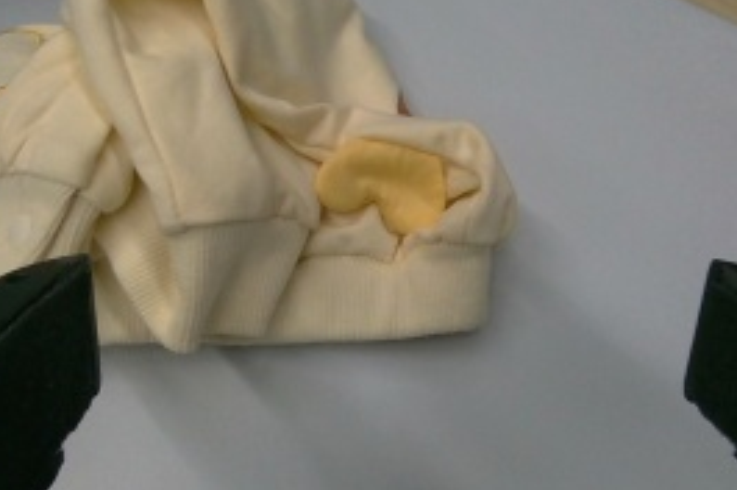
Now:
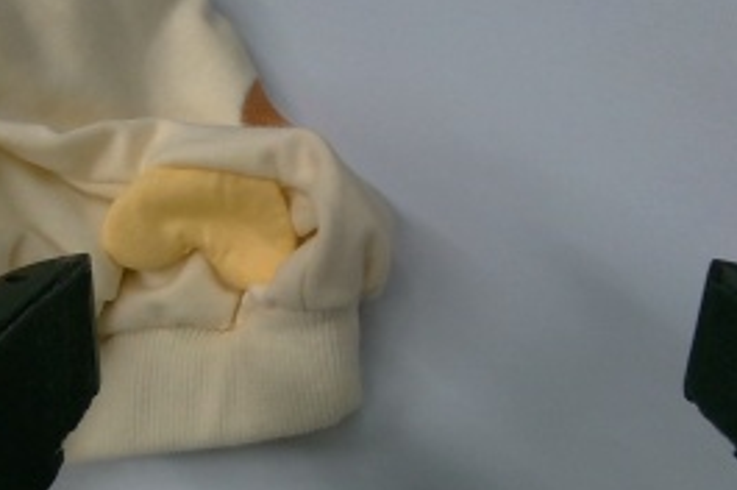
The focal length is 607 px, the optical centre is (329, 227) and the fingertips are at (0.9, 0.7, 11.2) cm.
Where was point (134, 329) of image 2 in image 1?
[326, 254]
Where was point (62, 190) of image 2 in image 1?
[285, 149]
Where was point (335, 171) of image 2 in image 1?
[489, 151]
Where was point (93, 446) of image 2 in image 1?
[295, 333]
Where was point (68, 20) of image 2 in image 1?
[292, 29]
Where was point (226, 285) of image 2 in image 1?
[391, 230]
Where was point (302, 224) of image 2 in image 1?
[456, 189]
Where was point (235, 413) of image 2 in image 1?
[401, 315]
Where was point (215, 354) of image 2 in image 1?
[384, 276]
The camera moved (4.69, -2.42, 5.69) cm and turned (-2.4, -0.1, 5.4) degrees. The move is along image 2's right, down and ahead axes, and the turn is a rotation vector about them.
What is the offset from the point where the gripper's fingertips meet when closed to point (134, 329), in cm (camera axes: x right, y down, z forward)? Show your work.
In image 1: (326, 254)
Lens distortion: small
Without the rotation = (326, 254) rotated by (2.4, 0.1, -5.4) degrees = (328, 229)
Disparity in x = 328 - 134 = 194 px
Pixels from centre = 328 - 329 = -1 px
Depth = (focal length * move right - pixels from centre * move ahead) / disparity = (607 * 4.69 - (-1) * 5.69) / 194 = (2846.83 - (-5.69)) / 194 = 2852.52 / 194 = 14.7 cm
Right of the camera = (x - centre x) * depth / focal length = (134 - 329) * 14.7 / 607 = -4.7 cm
Down from the camera = (y - centre y) * depth / focal length = (329 - 227) * 14.7 / 607 = 2.5 cm
Offset = (right, down, depth) - fingertips = (-4.7, 2.5, 14.7) - (0.9, 0.7, 11.2) = (-5.6, 1.8, 3.5) cm
Between the fingers? no
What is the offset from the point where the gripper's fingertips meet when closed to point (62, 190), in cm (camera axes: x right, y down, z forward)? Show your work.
In image 1: (285, 149)
Lens distortion: small
Without the rotation = (285, 149) rotated by (2.4, 0.1, -5.4) degrees = (277, 128)
Disparity in x = 277 - 62 = 215 px
Pixels from centre = 277 - 329 = -52 px
Depth = (focal length * move right - pixels from centre * move ahead) / disparity = (607 * 4.69 - (-52) * 5.69) / 215 = (2846.83 - (-295.88)) / 215 = 3142.71 / 215 = 14.6 cm
Right of the camera = (x - centre x) * depth / focal length = (62 - 329) * 14.6 / 607 = -6.4 cm
Down from the camera = (y - centre y) * depth / focal length = (190 - 227) * 14.6 / 607 = -0.9 cm
Offset = (right, down, depth) - fingertips = (-6.4, -0.9, 14.6) - (0.9, 0.7, 11.2) = (-7.3, -1.6, 3.4) cm
Between the fingers? no
